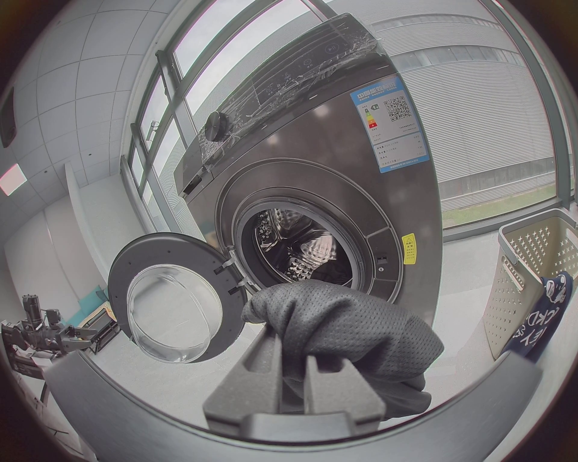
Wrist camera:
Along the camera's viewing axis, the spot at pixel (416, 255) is 19.5 cm out.
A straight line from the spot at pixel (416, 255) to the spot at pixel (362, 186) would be 13.5 cm long.
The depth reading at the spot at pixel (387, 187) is 18.1 cm.
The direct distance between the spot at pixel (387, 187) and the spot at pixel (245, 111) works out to 24.5 cm.
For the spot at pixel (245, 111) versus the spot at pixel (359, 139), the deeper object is the spot at pixel (245, 111).
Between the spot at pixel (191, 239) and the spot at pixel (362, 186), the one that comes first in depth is the spot at pixel (362, 186).
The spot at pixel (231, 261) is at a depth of 43.8 cm.
